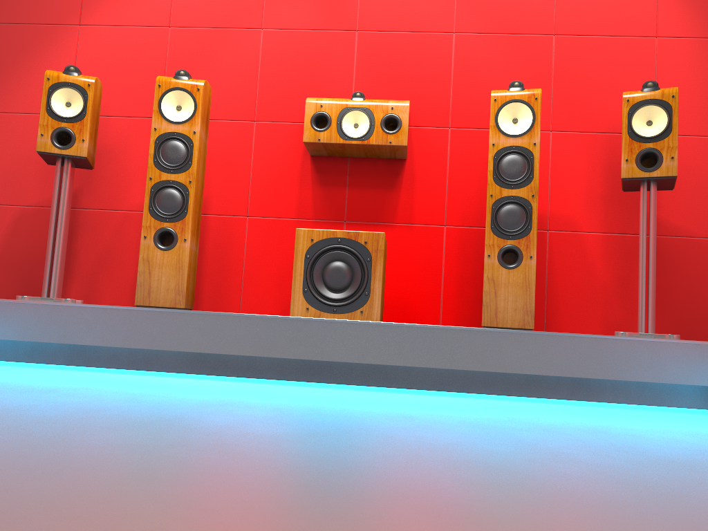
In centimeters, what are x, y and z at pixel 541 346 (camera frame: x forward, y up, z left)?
(218, -29, -66)

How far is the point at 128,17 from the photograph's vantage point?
10.8ft

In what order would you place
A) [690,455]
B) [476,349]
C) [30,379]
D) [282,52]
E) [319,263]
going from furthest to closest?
1. [282,52]
2. [319,263]
3. [476,349]
4. [30,379]
5. [690,455]

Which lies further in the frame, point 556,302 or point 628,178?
point 556,302

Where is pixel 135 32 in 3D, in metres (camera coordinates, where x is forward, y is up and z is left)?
(3.27, 1.25, 1.16)

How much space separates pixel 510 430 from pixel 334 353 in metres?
0.85

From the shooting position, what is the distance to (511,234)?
248 centimetres

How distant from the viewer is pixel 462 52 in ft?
10.2

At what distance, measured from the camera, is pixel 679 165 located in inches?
117

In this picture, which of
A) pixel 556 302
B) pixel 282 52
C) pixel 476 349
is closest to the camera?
pixel 476 349

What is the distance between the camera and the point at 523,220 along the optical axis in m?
2.48

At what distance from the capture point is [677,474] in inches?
44.1

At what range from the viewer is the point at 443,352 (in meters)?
2.20

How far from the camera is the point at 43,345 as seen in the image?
2.53 m

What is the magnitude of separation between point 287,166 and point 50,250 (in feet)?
3.85

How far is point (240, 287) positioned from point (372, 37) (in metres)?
1.45

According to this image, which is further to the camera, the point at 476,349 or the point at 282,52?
the point at 282,52

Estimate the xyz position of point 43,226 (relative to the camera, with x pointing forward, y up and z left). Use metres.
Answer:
(3.20, 0.20, 1.62)

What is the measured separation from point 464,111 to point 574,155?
59 cm

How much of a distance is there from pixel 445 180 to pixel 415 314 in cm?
69

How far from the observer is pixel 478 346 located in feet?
7.20

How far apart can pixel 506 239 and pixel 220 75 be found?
1.71 metres

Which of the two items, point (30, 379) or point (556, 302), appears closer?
point (30, 379)
